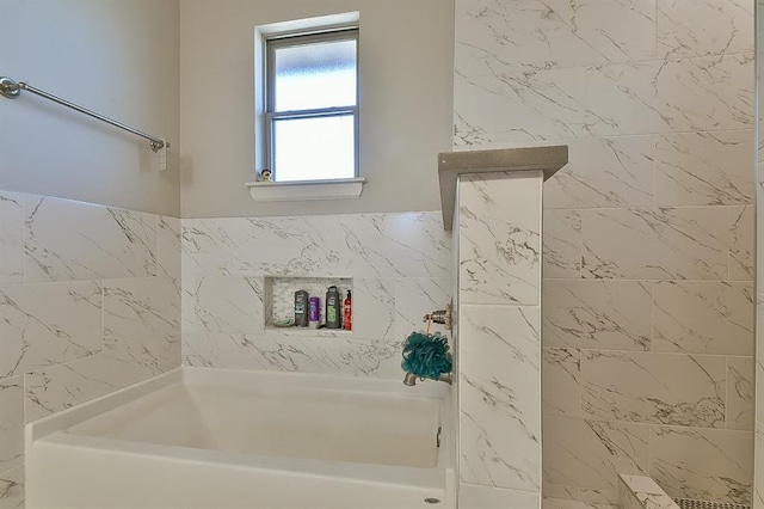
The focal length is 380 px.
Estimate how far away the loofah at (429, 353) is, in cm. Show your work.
Edges: (401, 356), (451, 356)
Real size ≈ 16.7 cm
Size in pixels = 451 - 401 = 50 px
Depth = focal length · real size / size in pixels = 380 · 16.7 / 50 = 126.9 cm
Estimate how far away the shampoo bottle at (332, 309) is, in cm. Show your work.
Edges: (332, 285), (332, 329)
Real size ≈ 21.8 cm
Size in pixels = 329 - 285 = 44 px
Depth = focal length · real size / size in pixels = 380 · 21.8 / 44 = 188.3 cm
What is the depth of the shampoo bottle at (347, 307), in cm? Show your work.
Edges: (347, 289), (347, 330)
Real size ≈ 20.4 cm
Size in pixels = 330 - 289 = 41 px
Depth = focal length · real size / size in pixels = 380 · 20.4 / 41 = 189.1 cm
